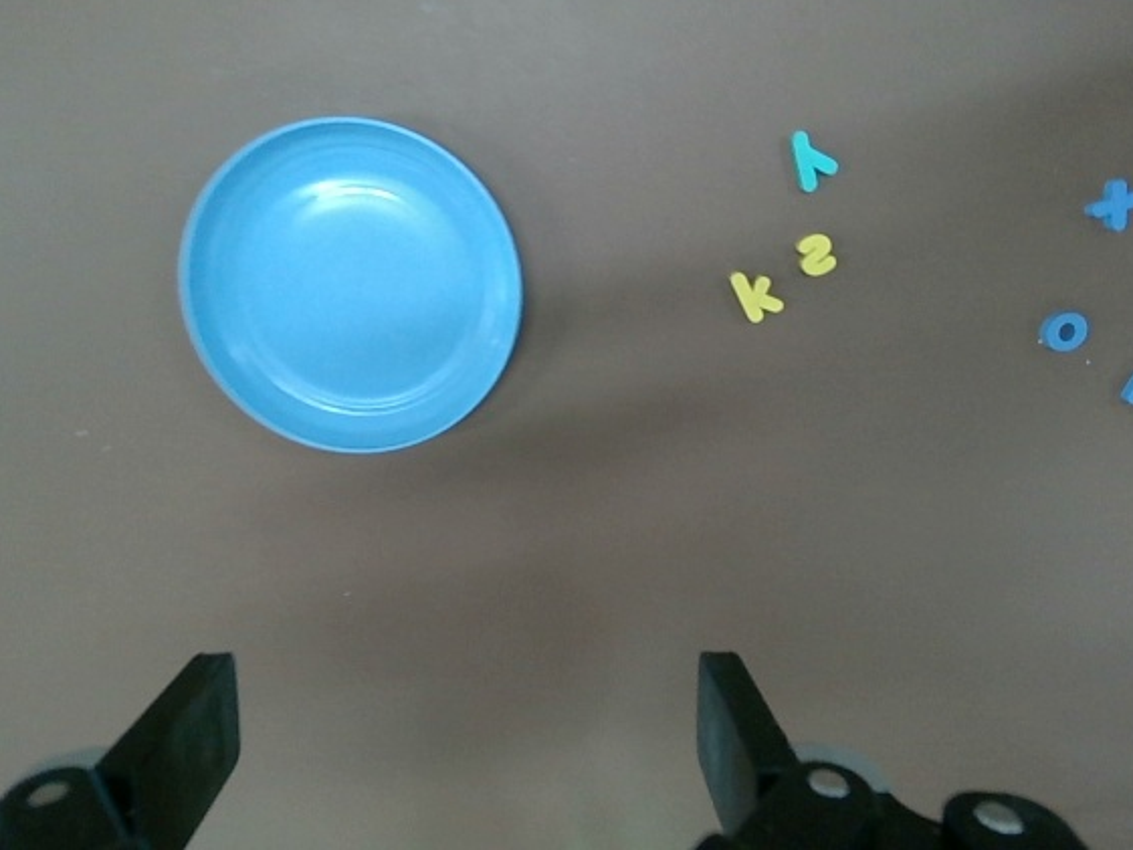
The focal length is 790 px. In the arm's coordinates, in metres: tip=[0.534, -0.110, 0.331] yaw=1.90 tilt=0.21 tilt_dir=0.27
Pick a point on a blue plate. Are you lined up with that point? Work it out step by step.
Blue plate: pixel (352, 285)
Going straight down, the gripper lands at: (508, 324)
Error right in the image ≈ -0.093 m
Error up in the image ≈ 0.021 m
Image right, in the arm's axes = (cos(yaw), sin(yaw)) = (cos(1.90), sin(1.90)) = (-0.323, 0.946)
Image up, in the arm's axes = (-sin(yaw), cos(yaw)) = (-0.946, -0.323)
Move = error right × image right + error up × image up = -0.093 × (-0.323, 0.946) + 0.021 × (-0.946, -0.323) = (0.010, -0.095) m
New position = tip + move = (0.534, -0.110) + (0.010, -0.095) = (0.544, -0.205) m
Length of the move = √(0.010² + (-0.095)²) = 0.096 m
Lined up (within 0.02 m)? 0.096 ≥ 0.02, so no
